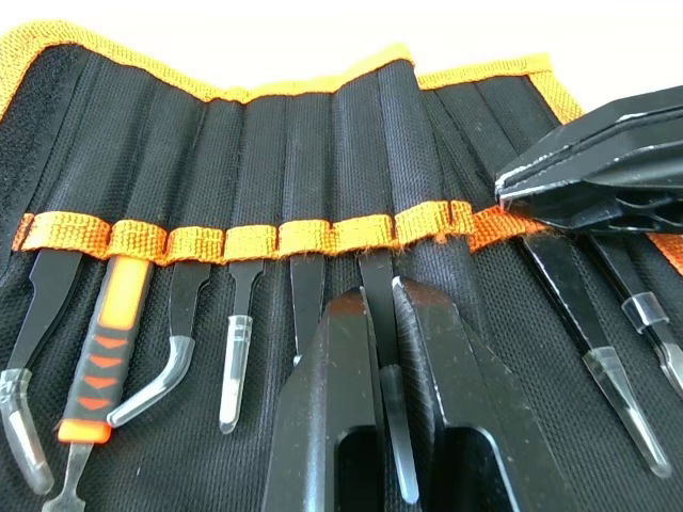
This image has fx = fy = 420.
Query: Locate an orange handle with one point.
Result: column 112, row 332
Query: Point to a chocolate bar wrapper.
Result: I can't find the chocolate bar wrapper in this picture.
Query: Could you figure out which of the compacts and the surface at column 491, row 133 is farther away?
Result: The camera can't see the compacts from here.
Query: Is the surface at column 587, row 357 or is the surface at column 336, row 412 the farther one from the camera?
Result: Given the surface at column 587, row 357 and the surface at column 336, row 412, the farther one from the lens is the surface at column 587, row 357.
